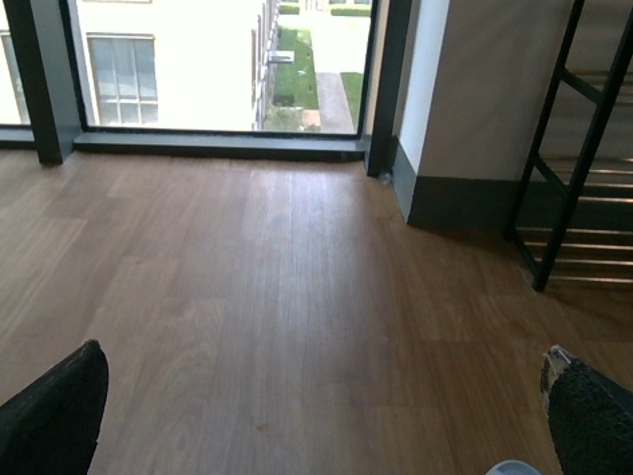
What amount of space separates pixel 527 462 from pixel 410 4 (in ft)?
2.886

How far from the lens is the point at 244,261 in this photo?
3.243ft

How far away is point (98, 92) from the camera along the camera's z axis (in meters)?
1.476

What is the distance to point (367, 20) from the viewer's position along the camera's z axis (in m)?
1.375

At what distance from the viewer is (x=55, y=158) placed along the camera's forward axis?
1343 millimetres

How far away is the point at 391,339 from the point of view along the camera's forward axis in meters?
0.825

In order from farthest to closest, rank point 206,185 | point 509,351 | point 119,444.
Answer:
1. point 206,185
2. point 509,351
3. point 119,444

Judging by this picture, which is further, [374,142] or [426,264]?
[374,142]

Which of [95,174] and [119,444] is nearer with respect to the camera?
[119,444]

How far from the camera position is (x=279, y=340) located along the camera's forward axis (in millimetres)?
804

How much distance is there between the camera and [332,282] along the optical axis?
94.7cm

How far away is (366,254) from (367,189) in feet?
1.011

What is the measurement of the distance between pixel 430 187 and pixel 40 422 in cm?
106.8

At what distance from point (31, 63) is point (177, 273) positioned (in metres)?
0.700

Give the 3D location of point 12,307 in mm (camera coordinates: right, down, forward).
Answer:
(-500, 115, 834)

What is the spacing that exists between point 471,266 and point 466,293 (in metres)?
0.091

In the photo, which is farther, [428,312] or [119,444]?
[428,312]

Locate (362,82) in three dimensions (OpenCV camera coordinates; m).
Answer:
(0.120, -0.416, 1.456)

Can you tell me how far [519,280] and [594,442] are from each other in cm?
95.0

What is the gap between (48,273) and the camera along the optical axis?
0.922m

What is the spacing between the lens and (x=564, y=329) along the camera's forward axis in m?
0.868

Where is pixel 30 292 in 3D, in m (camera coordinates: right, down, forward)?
(-0.488, 0.094, 0.868)

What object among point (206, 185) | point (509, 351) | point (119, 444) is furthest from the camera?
point (206, 185)
